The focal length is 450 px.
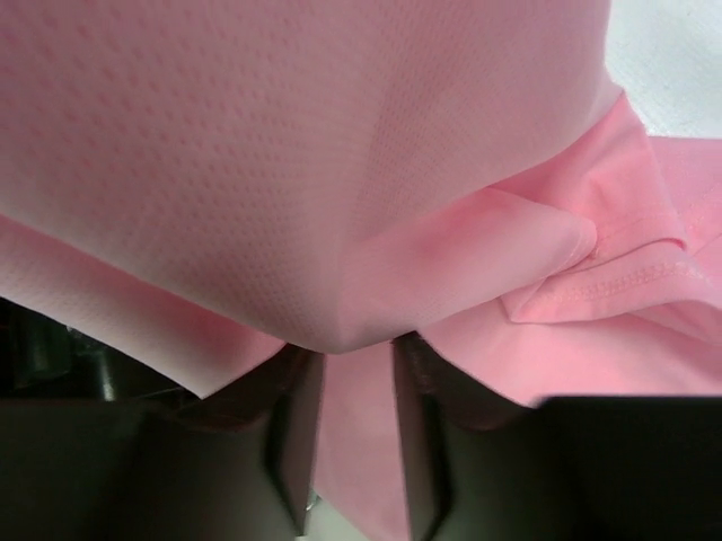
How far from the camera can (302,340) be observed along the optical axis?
4.38 inches

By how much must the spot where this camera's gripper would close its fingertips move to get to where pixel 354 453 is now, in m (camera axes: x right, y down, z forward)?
(-0.001, 0.076, 0.082)

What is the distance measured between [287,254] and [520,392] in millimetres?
170

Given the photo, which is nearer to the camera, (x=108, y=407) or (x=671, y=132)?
(x=108, y=407)

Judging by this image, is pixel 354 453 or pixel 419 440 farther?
pixel 354 453

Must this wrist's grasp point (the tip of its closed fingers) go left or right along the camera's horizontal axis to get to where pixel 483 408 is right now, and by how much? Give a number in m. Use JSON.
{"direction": "right", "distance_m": 0.021}

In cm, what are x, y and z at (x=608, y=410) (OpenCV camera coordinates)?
(1.9, 1.1, 3.3)

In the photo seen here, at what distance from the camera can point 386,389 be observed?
0.762 feet

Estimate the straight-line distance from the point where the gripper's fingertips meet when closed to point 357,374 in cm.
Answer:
9.5

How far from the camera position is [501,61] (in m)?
0.099

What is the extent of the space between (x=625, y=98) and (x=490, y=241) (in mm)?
137

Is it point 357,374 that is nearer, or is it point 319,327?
point 319,327

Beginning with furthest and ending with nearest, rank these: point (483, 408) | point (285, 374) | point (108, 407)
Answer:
point (285, 374) → point (483, 408) → point (108, 407)

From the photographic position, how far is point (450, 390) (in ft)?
0.279

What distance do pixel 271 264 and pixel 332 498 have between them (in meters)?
0.186

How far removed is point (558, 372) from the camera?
0.214 m

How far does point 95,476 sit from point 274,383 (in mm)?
57

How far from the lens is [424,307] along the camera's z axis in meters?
0.134

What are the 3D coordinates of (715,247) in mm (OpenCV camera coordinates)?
(166, -10, 203)

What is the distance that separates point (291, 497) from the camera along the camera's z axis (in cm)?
9.6

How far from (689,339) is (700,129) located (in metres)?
0.102

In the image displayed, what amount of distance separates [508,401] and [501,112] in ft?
0.235

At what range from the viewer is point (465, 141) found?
0.369 feet

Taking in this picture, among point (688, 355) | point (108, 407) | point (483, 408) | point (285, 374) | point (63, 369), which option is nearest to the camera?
point (108, 407)

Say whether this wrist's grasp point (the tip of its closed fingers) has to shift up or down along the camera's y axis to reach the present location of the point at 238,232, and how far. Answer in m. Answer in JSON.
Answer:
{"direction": "up", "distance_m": 0.027}

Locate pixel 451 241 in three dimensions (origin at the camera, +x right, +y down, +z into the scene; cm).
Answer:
(3.1, -0.9, 14.7)

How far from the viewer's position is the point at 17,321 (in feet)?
0.439
